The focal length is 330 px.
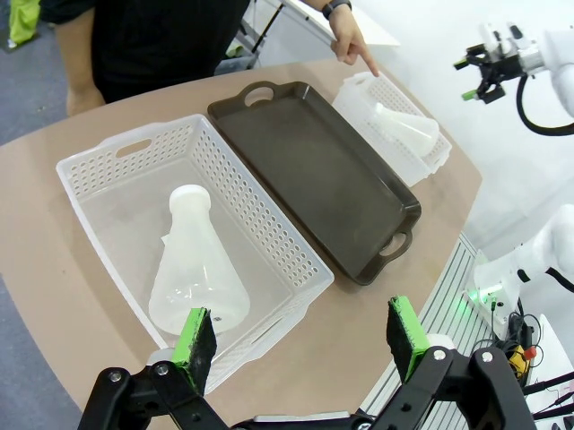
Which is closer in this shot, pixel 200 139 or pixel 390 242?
pixel 200 139

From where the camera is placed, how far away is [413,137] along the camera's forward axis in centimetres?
73.0

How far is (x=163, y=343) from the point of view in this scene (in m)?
0.27

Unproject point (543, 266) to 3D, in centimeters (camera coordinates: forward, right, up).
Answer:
(68.3, 70.2, -12.9)

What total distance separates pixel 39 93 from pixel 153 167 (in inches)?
64.41

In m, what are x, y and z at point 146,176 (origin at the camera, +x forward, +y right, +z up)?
(0.421, -0.194, 0.060)

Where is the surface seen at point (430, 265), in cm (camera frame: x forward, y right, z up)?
(60.2, 29.0, -9.3)

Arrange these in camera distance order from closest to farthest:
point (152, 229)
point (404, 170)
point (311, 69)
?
point (152, 229)
point (404, 170)
point (311, 69)

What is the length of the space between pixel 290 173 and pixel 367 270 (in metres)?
0.21

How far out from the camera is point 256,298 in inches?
16.11

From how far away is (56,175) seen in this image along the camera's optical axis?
35.9 cm

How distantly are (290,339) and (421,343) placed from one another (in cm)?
32.7

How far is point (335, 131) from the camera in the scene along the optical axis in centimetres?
66.8

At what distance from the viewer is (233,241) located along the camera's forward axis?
435mm

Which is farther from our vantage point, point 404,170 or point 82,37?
point 404,170

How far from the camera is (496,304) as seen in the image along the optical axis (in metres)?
0.82

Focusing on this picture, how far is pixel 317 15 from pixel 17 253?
47.65 inches

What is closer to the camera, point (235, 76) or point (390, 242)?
point (390, 242)

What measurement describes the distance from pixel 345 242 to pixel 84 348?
0.41m

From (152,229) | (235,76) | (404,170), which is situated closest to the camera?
(152,229)

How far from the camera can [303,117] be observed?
0.65m

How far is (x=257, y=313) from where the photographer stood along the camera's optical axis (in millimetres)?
399

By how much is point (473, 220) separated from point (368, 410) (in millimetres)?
1373
